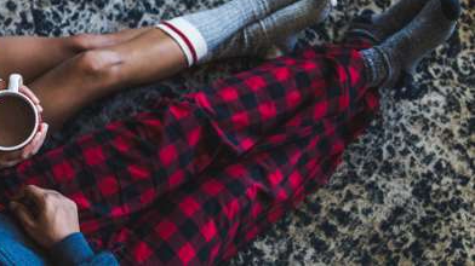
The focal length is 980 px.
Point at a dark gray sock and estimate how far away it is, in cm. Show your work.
Location: (413, 40)
Edges: (370, 80), (457, 0)
Size in pixels = √((457 - 370)² + (80 - 0)²) = 118 px
Physical size ≈ 22.1 cm
Distance = focal length · physical size / size in pixels = 980 · 22.1 / 118 = 183.5 cm
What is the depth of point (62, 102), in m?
1.752
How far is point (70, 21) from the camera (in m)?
1.953
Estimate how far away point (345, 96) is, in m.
1.745
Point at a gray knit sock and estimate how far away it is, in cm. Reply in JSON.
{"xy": [247, 5], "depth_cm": 186.3}
